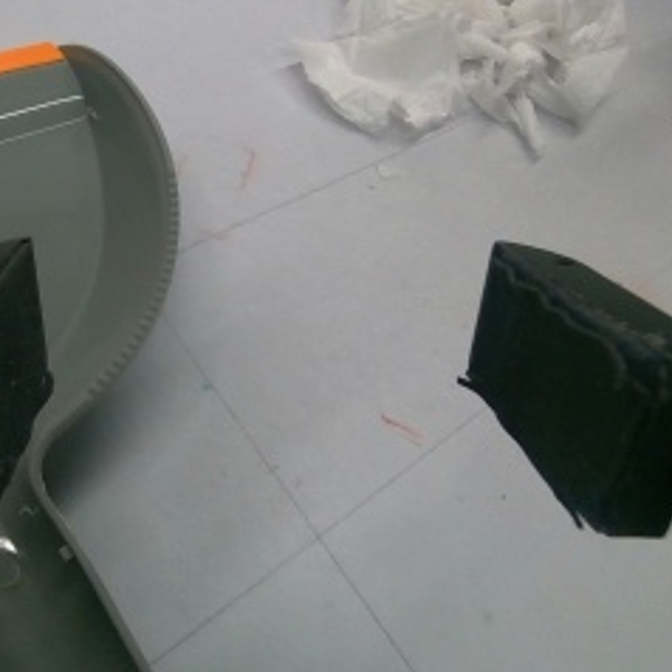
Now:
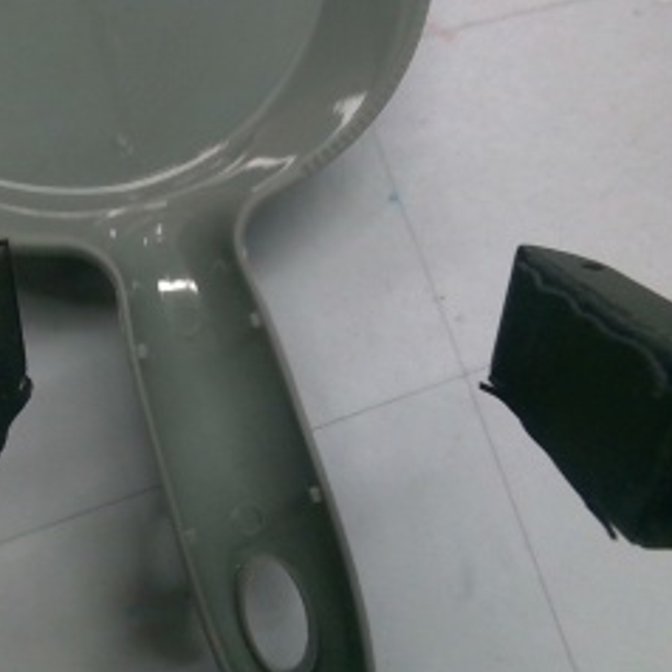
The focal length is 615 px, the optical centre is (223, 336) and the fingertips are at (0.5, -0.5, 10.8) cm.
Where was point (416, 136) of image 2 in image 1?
[216, 327]
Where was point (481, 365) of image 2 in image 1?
[329, 522]
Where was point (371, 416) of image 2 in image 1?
[237, 608]
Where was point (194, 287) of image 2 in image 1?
[8, 535]
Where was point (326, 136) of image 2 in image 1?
[116, 351]
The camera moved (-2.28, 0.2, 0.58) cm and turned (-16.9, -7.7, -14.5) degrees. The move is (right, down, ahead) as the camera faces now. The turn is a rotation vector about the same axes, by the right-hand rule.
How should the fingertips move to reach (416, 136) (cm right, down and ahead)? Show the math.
In image 1: (216, 327)
Lens distortion: small
With the camera's turn undone = (216, 327) rotated by (16.9, 7.7, 14.5) degrees = (327, 150)
Disparity in x = 327 − 416 = -89 px
Pixels from centre = 327 − 223 = 104 px
Depth = (focal length × move right − pixels from centre × move ahead) ÷ disparity = (615 × (-2.28) − 104 × 0.58) ÷ (-89) = (-1402.2 − 60.32) ÷ (-89) = -1462.52 ÷ (-89) = 16.4 cm
Right of the camera = (x − centre x) × depth ÷ focal length = (416 − 223) × 16.4 ÷ 615 = 5.1 cm
Down from the camera = (y − centre y) × depth ÷ focal length = (136 − 336) × 16.4 ÷ 615 = -5.3 cm
From the fingertips = (right, down, depth) − fingertips = (5.1, -5.3, 16.4) − (0.5, -0.5, 10.8) = (4.6, -4.8, 5.6) cm
Is that point where the fingertips would close? no
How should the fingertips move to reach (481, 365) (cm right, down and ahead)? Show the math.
In image 1: (329, 522)
Lens distortion: small
With the camera's turn undone = (329, 522) rotated by (16.9, 7.7, 14.5) degrees = (382, 369)
Disparity in x = 382 − 481 = -99 px
Pixels from centre = 382 − 223 = 159 px
Depth = (focal length × move right − pixels from centre × move ahead) ÷ disparity = (615 × (-2.28) − 159 × 0.58) ÷ (-99) = (-1402.2 − 92.22) ÷ (-99) = -1494.42 ÷ (-99) = 15.1 cm
Right of the camera = (x − centre x) × depth ÷ focal length = (481 − 223) × 15.1 ÷ 615 = 6.3 cm
Down from the camera = (y − centre y) × depth ÷ focal length = (365 − 336) × 15.1 ÷ 615 = 0.7 cm
From the fingertips = (right, down, depth) − fingertips = (6.3, 0.7, 15.1) − (0.5, -0.5, 10.8) = (5.8, 1.2, 4.3) cm
Is that point where the fingertips would close? no
